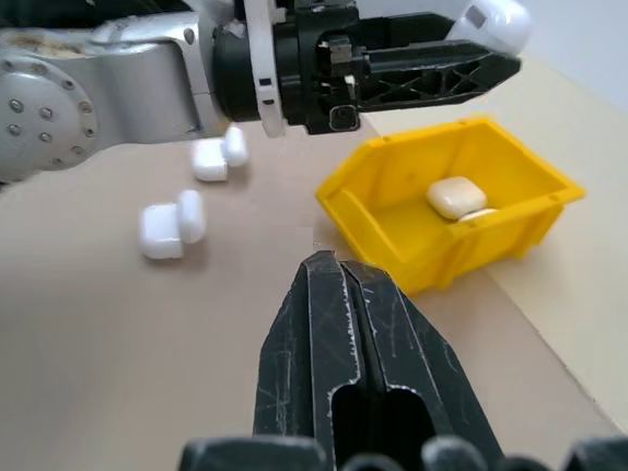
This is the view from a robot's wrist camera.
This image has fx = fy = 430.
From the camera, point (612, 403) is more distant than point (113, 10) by 4.2 in.
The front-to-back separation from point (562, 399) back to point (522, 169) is 2.8 in.
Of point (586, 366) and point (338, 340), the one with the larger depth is point (586, 366).
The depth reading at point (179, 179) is 15.4 in.
